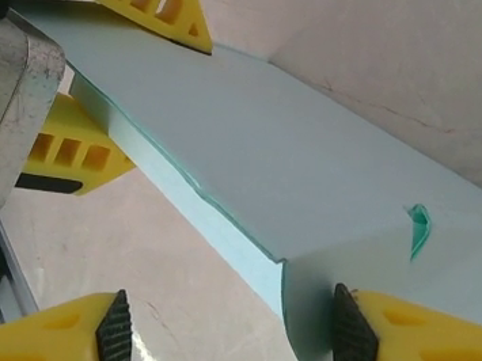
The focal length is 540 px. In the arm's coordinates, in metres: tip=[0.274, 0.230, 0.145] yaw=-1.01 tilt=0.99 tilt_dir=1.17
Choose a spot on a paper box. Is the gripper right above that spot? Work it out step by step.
Paper box: at (337, 185)
Where the gripper would land: (479, 297)
Gap right in the image ≈ -0.001 m
Gap up in the image ≈ 0.029 m
Image right, in the arm's axes = (cos(yaw), sin(yaw)) = (cos(-1.01), sin(-1.01)) = (0.532, -0.847)
Image up, in the arm's axes = (-sin(yaw), cos(yaw)) = (0.847, 0.532)
Move = gap right · image right + gap up · image up = -0.001 · (0.532, -0.847) + 0.029 · (0.847, 0.532) = (0.024, 0.016) m
Goal = tip + move = (0.274, 0.230) + (0.024, 0.016) = (0.298, 0.246) m
Distance to move = √(0.024² + 0.016²) = 0.029 m
Lined up (within 0.02 m)? 0.029 ≥ 0.02, so no
